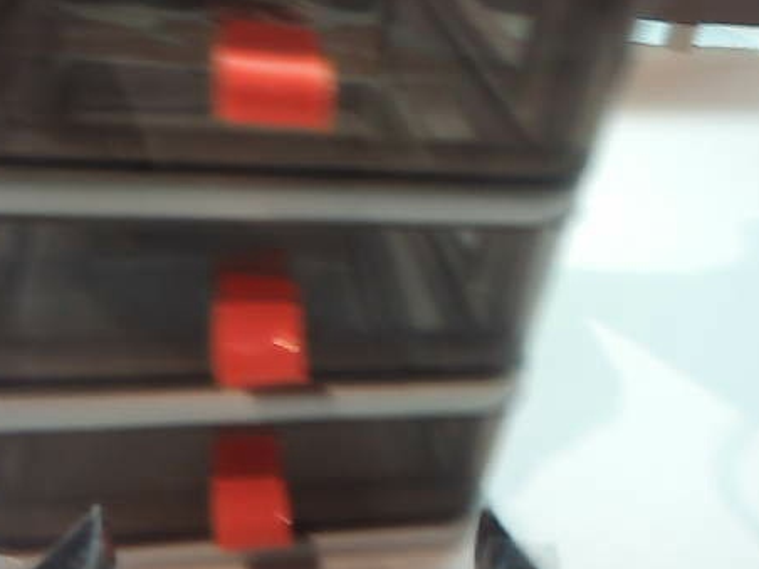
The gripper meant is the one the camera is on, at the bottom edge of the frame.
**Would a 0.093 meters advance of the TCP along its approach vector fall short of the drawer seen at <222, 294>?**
No.

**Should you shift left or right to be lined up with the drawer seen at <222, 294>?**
Left, I think.

